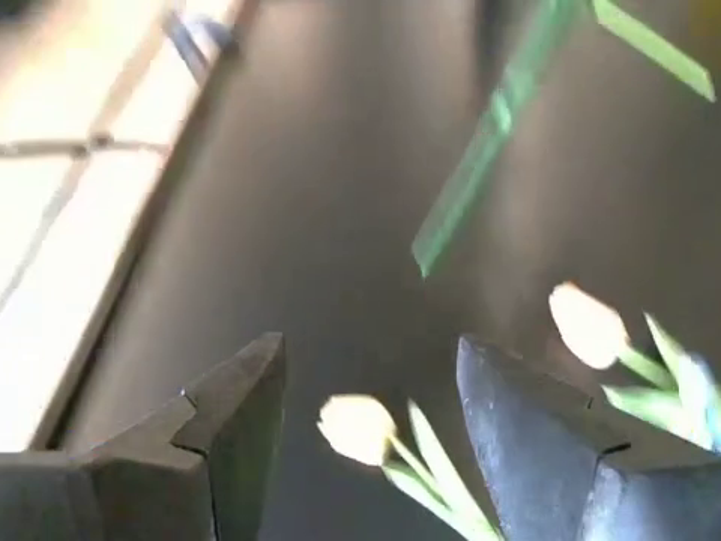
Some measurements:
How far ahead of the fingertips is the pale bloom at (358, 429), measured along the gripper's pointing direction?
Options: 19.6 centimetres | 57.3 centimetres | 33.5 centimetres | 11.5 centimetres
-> 19.6 centimetres
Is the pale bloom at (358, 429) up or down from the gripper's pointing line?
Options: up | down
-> down
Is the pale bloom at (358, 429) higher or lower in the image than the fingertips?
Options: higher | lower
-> lower
